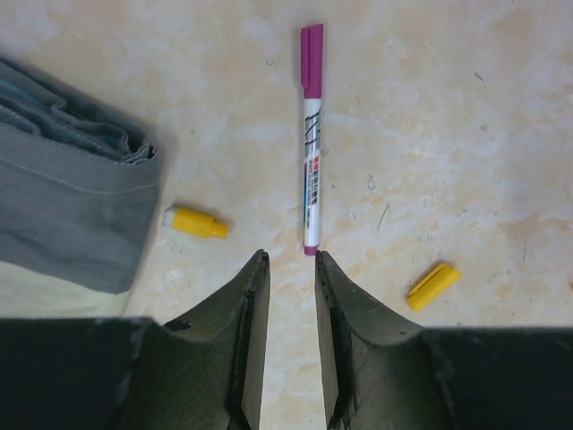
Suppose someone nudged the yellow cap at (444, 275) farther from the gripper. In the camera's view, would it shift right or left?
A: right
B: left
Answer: A
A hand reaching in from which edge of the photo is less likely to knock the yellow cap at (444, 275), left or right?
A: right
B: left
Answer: B
